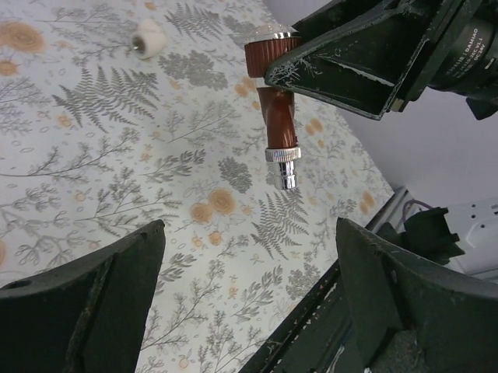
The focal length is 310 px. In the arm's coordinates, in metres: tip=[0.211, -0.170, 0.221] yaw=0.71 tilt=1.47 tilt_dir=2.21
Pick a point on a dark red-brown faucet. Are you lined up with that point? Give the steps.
Dark red-brown faucet: at (270, 42)
Going straight down, the gripper lands at: (127, 307)
Error right in the picture ≈ -0.006 m (measured parallel to the ground, though from here the point appears right of the landing spot)
Error up in the picture ≈ 0.113 m
Picture right, in the arm's axes = (cos(yaw), sin(yaw)) = (cos(0.71), sin(0.71)) = (0.758, 0.652)
Picture up, in the arm's axes = (-sin(yaw), cos(yaw)) = (-0.652, 0.758)
Move = error right · picture right + error up · picture up = -0.006 · (0.758, 0.652) + 0.113 · (-0.652, 0.758) = (-0.078, 0.082) m
Target = tip + move = (0.211, -0.170) + (-0.078, 0.082) = (0.133, -0.088) m
Distance to move = √((-0.078)² + 0.082²) = 0.113 m
Lined up (within 0.02 m)? 0.113 ≥ 0.02, so no
